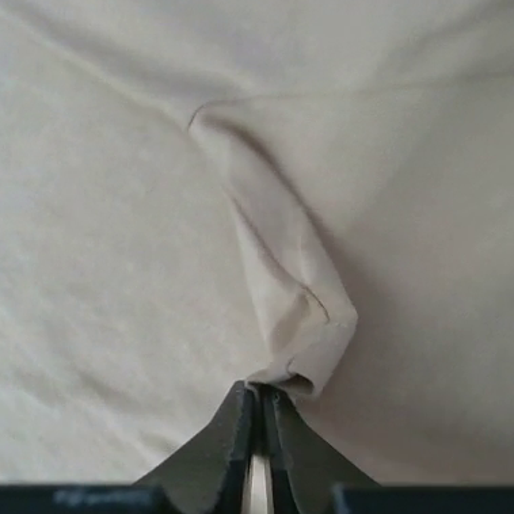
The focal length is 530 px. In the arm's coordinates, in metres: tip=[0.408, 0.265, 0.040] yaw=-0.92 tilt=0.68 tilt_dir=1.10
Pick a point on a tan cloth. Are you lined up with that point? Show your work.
Tan cloth: pixel (457, 166)
Spot straight below the gripper: (274, 374)
Error right in the image ≈ 0.048 m
Error up in the image ≈ 0.061 m
Image right, in the arm's axes = (cos(yaw), sin(yaw)) = (cos(-0.92), sin(-0.92)) = (0.606, -0.796)
Image up, in the arm's axes = (-sin(yaw), cos(yaw)) = (0.796, 0.606)
Move = error right * image right + error up * image up = 0.048 * (0.606, -0.796) + 0.061 * (0.796, 0.606) = (0.078, -0.001) m
Goal = tip + move = (0.408, 0.265) + (0.078, -0.001) = (0.486, 0.264) m
Distance to move = sqrt(0.078^2 + (-0.001)^2) = 0.078 m
Lined up (within 0.02 m)? 0.078 >= 0.02, so no
